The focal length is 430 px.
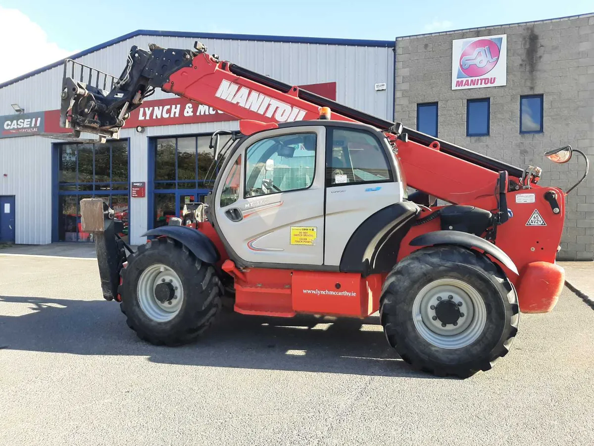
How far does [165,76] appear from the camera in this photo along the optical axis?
611 centimetres

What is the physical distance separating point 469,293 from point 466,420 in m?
1.36

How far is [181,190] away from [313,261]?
14.3 m

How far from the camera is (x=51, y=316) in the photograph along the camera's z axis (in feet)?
21.1

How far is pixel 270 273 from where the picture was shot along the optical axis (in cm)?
495

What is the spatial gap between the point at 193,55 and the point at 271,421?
193 inches

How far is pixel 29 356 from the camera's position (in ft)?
15.4

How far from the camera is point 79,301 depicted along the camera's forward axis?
7562 millimetres

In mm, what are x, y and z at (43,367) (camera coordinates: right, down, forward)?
(-2531, 1444, 4328)

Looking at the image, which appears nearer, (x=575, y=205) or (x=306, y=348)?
(x=306, y=348)

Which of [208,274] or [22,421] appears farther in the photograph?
[208,274]

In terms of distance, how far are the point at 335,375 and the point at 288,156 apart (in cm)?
236

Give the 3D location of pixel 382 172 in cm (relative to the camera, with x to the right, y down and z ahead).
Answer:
(89, -52, 453)

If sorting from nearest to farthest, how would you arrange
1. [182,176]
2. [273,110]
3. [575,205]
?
[273,110], [575,205], [182,176]

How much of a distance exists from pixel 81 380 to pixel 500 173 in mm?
4735

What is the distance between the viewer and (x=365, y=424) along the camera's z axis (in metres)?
3.17

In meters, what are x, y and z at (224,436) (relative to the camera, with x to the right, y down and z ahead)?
(-0.50, 1.47, 3.00)

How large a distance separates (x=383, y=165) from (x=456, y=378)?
86.1 inches

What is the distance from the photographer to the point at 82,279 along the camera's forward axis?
10.2 meters

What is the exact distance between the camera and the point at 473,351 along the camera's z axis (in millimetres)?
4047

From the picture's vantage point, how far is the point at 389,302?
4.26 metres

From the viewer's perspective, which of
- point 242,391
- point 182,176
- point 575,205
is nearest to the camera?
point 242,391

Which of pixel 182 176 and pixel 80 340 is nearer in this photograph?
pixel 80 340
